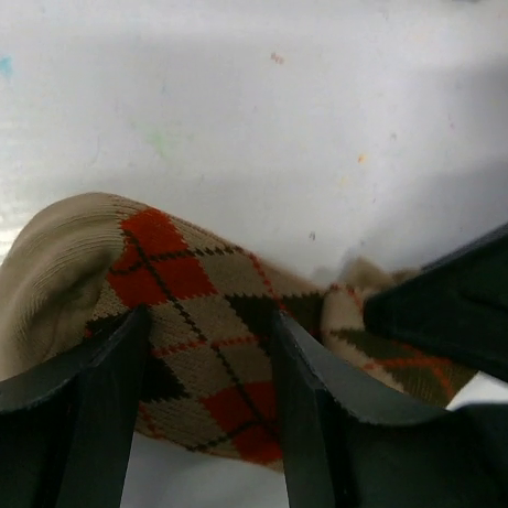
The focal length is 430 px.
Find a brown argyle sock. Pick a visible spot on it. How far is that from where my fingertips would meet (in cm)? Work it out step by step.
Where the fingertips would meet: pixel (208, 318), depth ≈ 14.9 cm
Brown argyle sock: pixel (98, 254), depth ≈ 13.3 cm
Forward = object depth - fingertip depth = 13.3 - 14.9 = -1.6 cm
Right of the fingertips ≈ -3.3 cm
Down from the fingertips ≈ -2.2 cm
Distance = √(forward² + right² + down²) = √((-1.6)² + (-3.3)² + (-2.2)²) = 4.3 cm
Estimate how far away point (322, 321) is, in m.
0.17
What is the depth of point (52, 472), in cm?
7.1
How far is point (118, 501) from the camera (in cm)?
11.3
